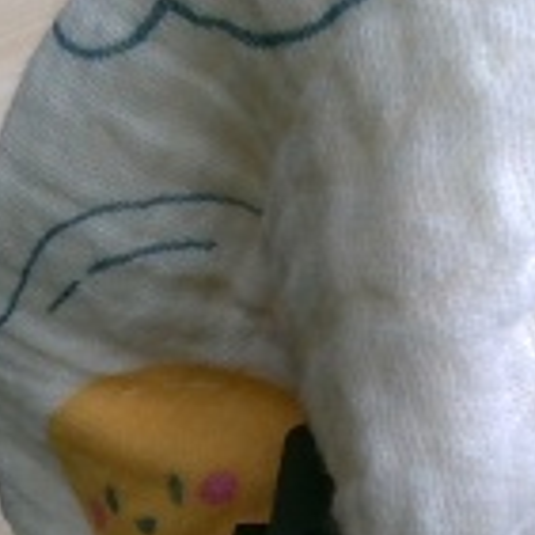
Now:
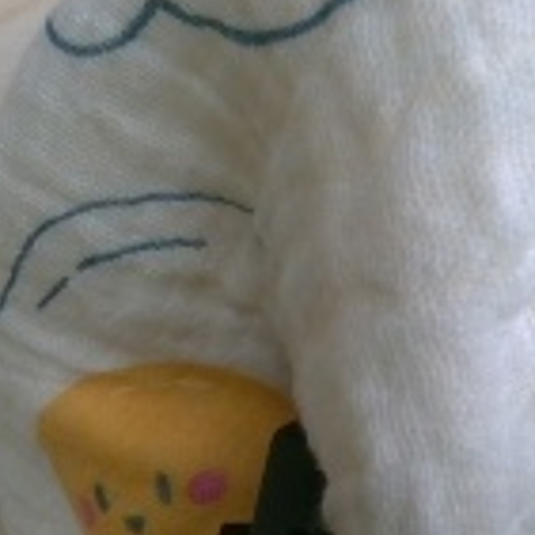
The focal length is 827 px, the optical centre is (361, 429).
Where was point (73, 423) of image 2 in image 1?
moved
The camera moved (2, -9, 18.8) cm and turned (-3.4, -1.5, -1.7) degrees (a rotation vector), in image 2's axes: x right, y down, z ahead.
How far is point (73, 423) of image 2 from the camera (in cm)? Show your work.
Same point in image 1: it moved, so can't triangulate
Depth ≈ 9.5 cm
